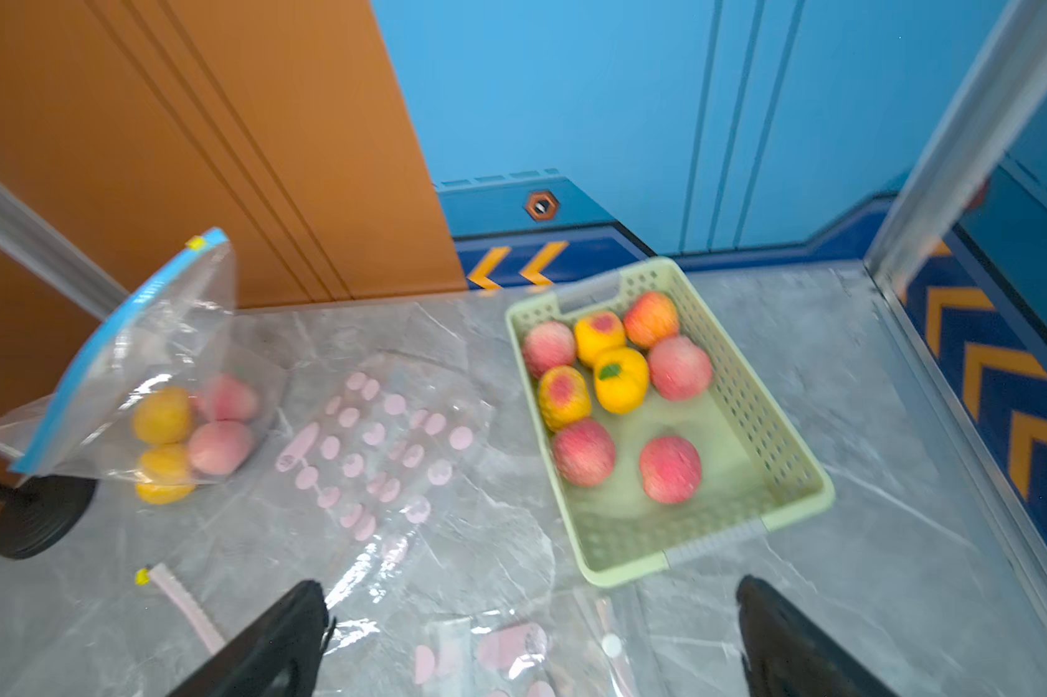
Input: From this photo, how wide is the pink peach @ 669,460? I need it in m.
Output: 0.054 m
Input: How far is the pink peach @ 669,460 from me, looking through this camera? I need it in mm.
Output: 386 mm
